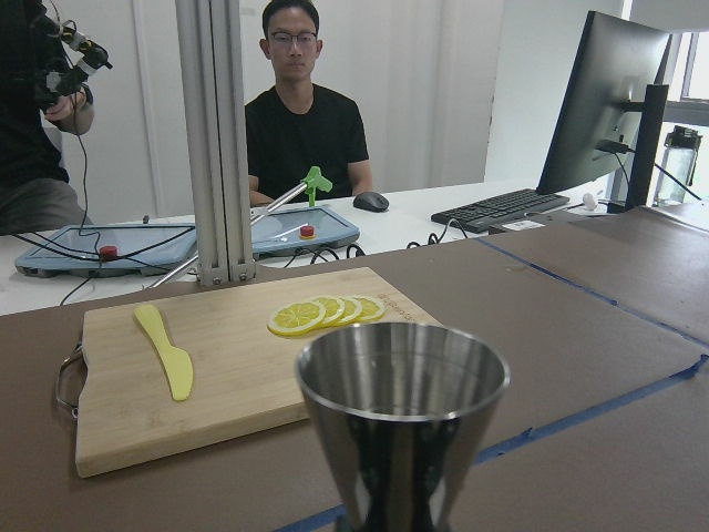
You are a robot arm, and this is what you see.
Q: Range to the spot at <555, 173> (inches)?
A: About 37.8in.
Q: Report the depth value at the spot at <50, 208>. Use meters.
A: About 1.259m.
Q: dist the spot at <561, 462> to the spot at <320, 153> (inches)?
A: About 59.2in.
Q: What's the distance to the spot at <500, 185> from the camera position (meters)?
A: About 1.653m.
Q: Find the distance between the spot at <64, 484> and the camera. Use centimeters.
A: About 33.9cm.
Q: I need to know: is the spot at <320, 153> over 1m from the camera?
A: Yes.
